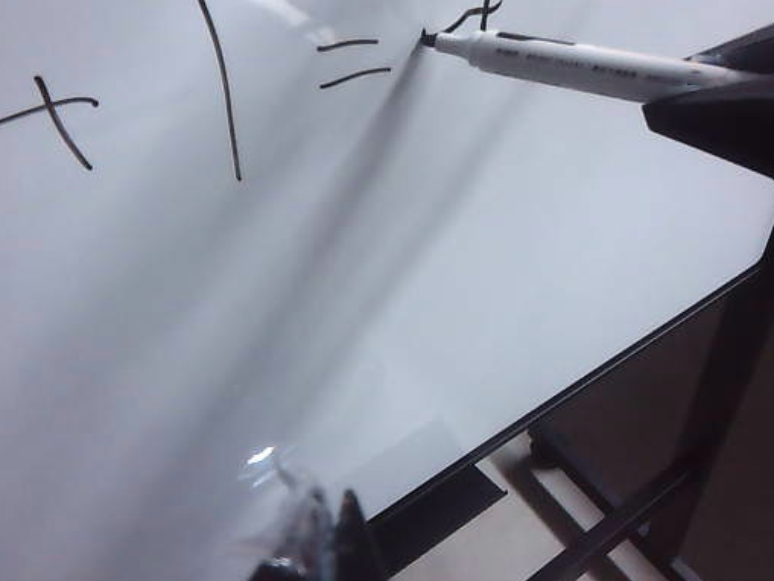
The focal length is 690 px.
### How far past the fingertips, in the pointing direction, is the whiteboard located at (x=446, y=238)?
It's 23.0 cm.

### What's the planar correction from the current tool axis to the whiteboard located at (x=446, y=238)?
It's 3.1 cm to the right and 8.2 cm down.

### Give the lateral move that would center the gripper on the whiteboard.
I'd say 3.1 cm to the right.

